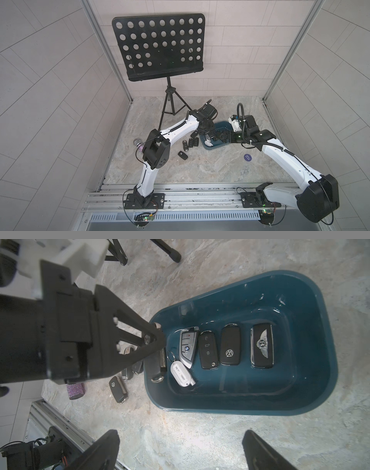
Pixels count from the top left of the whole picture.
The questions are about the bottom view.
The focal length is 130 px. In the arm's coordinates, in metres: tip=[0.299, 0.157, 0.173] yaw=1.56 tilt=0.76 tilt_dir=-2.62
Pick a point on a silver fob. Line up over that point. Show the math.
Silver fob: at (188, 347)
Spot straight below the gripper: (210, 410)
Error right in the picture ≈ -0.054 m
Error up in the picture ≈ 0.100 m
Picture right, in the arm's axes = (cos(yaw), sin(yaw)) = (cos(1.56), sin(1.56)) = (0.011, 1.000)
Picture up, in the arm's axes = (-sin(yaw), cos(yaw)) = (-1.000, 0.011)
Move = error right · picture right + error up · picture up = -0.054 · (0.011, 1.000) + 0.100 · (-1.000, 0.011) = (-0.101, -0.053) m
New position = tip + move = (0.299, 0.157) + (-0.101, -0.053) = (0.198, 0.104) m
Distance to move = √((-0.101)² + (-0.053)²) = 0.114 m
Lined up before moving (within 0.02 m)? 0.114 ≥ 0.02, so no
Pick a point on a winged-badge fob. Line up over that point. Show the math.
Winged-badge fob: at (262, 345)
Spot straight below the gripper: (210, 410)
Error right in the picture ≈ 0.072 m
Error up in the picture ≈ 0.089 m
Picture right, in the arm's axes = (cos(yaw), sin(yaw)) = (cos(1.56), sin(1.56)) = (0.011, 1.000)
Picture up, in the arm's axes = (-sin(yaw), cos(yaw)) = (-1.000, 0.011)
Move = error right · picture right + error up · picture up = 0.072 · (0.011, 1.000) + 0.089 · (-1.000, 0.011) = (-0.088, 0.073) m
New position = tip + move = (0.299, 0.157) + (-0.088, 0.073) = (0.211, 0.230) m
Distance to move = √((-0.088)² + 0.073²) = 0.114 m
Lined up before moving (within 0.02 m)? 0.114 ≥ 0.02, so no
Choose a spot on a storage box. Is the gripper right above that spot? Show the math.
Storage box: at (329, 359)
Spot straight below the gripper: (210, 410)
Error right in the picture ≈ 0.122 m
Error up in the picture ≈ 0.057 m
Picture right, in the arm's axes = (cos(yaw), sin(yaw)) = (cos(1.56), sin(1.56)) = (0.011, 1.000)
Picture up, in the arm's axes = (-sin(yaw), cos(yaw)) = (-1.000, 0.011)
Move = error right · picture right + error up · picture up = 0.122 · (0.011, 1.000) + 0.057 · (-1.000, 0.011) = (-0.056, 0.123) m
New position = tip + move = (0.299, 0.157) + (-0.056, 0.123) = (0.243, 0.280) m
Distance to move = √((-0.056)² + 0.123²) = 0.135 m
Lined up (within 0.02 m)? 0.135 ≥ 0.02, so no
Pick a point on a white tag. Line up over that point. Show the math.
White tag: at (181, 374)
Spot straight below the gripper: (210, 410)
Error right in the picture ≈ -0.070 m
Error up in the picture ≈ 0.050 m
Picture right, in the arm's axes = (cos(yaw), sin(yaw)) = (cos(1.56), sin(1.56)) = (0.011, 1.000)
Picture up, in the arm's axes = (-sin(yaw), cos(yaw)) = (-1.000, 0.011)
Move = error right · picture right + error up · picture up = -0.070 · (0.011, 1.000) + 0.050 · (-1.000, 0.011) = (-0.051, -0.069) m
New position = tip + move = (0.299, 0.157) + (-0.051, -0.069) = (0.248, 0.088) m
Distance to move = √((-0.051)² + (-0.069)²) = 0.086 m
Lined up before moving (within 0.02 m)? 0.086 ≥ 0.02, so no
